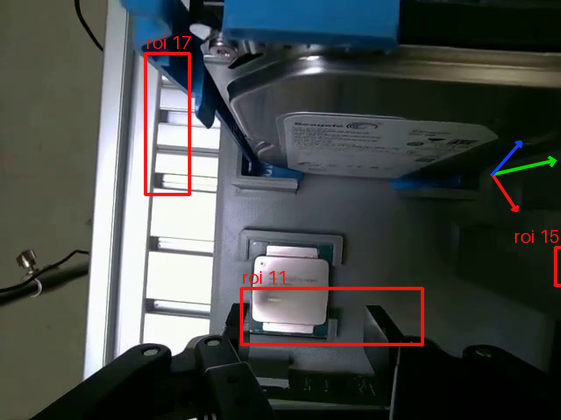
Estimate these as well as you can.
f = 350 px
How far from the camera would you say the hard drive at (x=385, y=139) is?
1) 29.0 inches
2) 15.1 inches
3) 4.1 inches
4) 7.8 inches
3
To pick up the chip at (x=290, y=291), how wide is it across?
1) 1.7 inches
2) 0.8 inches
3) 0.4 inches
1
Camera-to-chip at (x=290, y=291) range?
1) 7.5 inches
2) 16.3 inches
1
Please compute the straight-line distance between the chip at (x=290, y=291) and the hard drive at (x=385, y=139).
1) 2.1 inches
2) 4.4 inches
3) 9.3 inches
2
